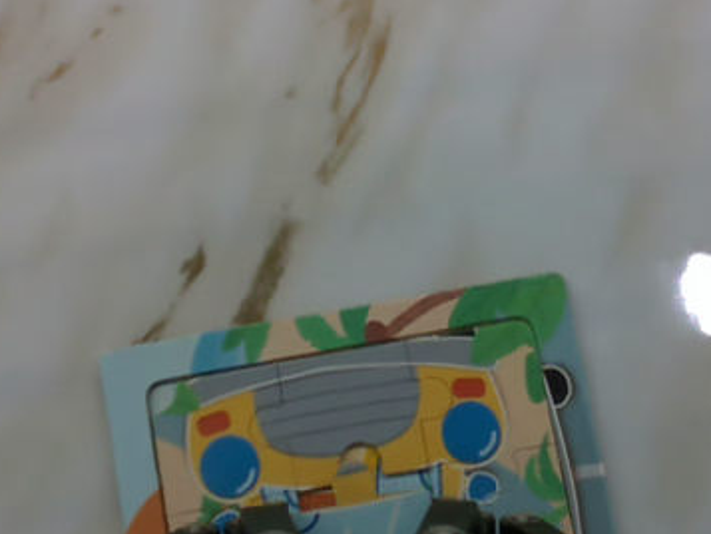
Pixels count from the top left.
Judging by eye, pixel [548, 481] is 10.8 inches from the camera.
The distance between the camera and pixel [234, 72] comes out to 11.4 inches.
Measured in 3D, the distance from pixel [44, 60] to pixel [234, 72] is 2.4 inches.
From the viewpoint of this photo, pixel [572, 48] is 11.4 inches away.
In this image, the depth of pixel [425, 142] is roughly 11.3 inches.
The scene depth at pixel [44, 60] is 11.5 inches.
The range from the camera to pixel [192, 389] is 10.9 inches.
